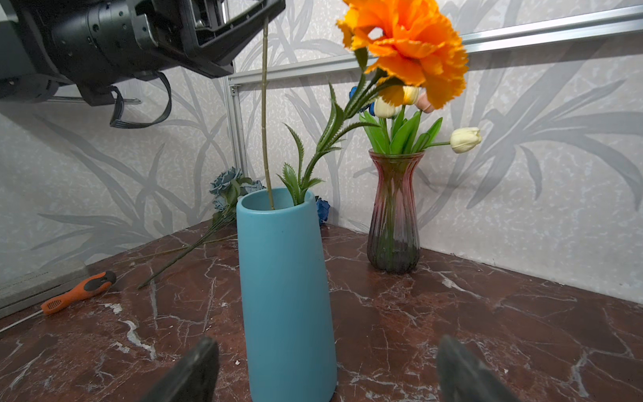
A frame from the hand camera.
<question>Verify: the surface at (395, 385) has smaller depth from the camera than the blue vase. Yes or no?</question>
<answer>No</answer>
<question>Can you see the orange marigold? Yes or no?</question>
<answer>Yes</answer>
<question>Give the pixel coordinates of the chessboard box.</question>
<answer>No chessboard box in this image</answer>
